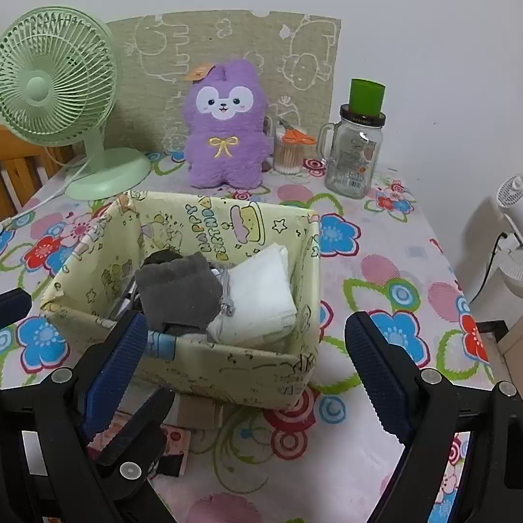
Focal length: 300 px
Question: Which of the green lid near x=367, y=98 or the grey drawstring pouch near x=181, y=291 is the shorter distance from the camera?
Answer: grey drawstring pouch

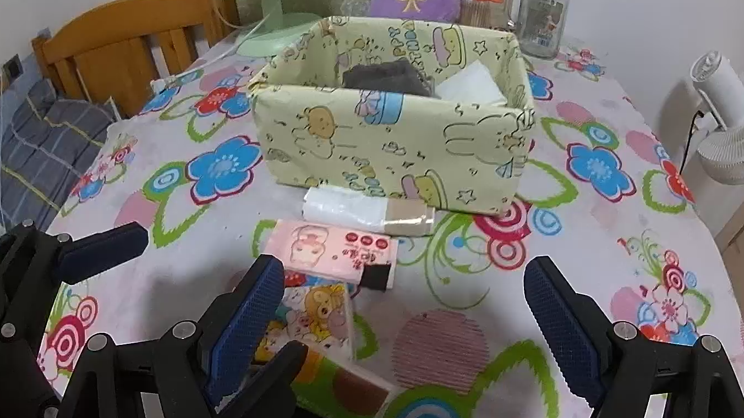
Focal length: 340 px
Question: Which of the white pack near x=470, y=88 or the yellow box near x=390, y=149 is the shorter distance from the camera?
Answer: yellow box

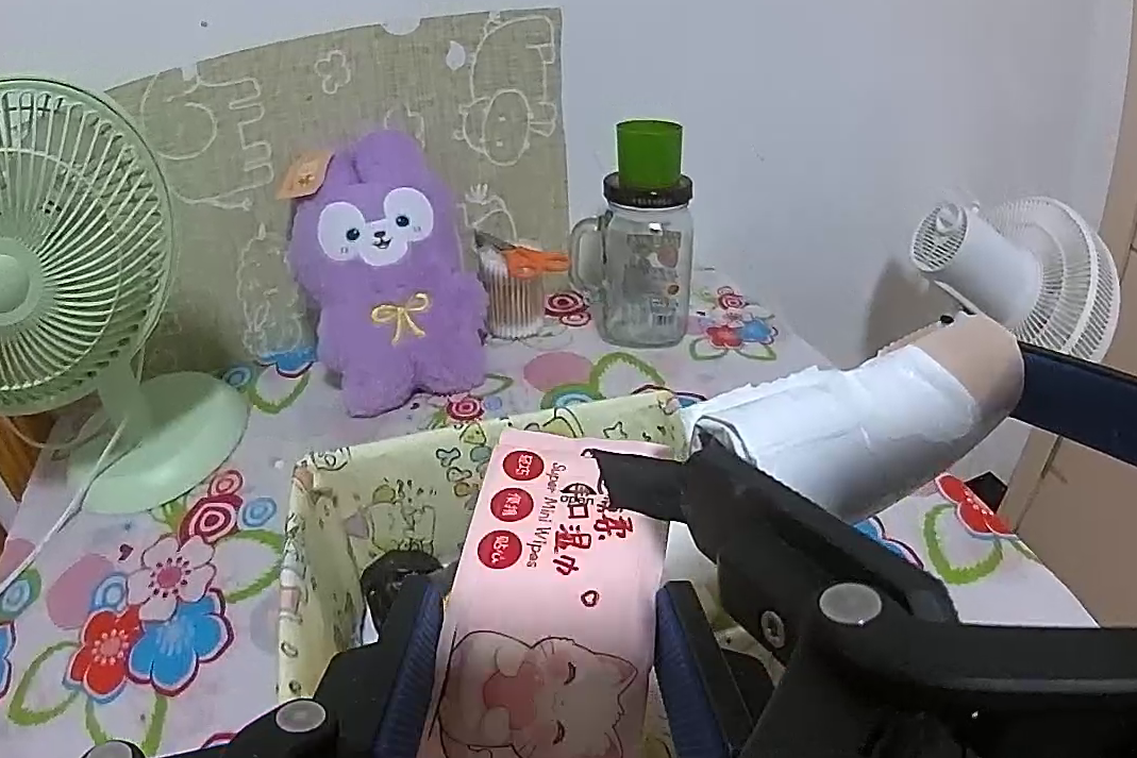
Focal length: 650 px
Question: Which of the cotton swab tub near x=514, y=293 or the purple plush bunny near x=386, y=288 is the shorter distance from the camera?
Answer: purple plush bunny

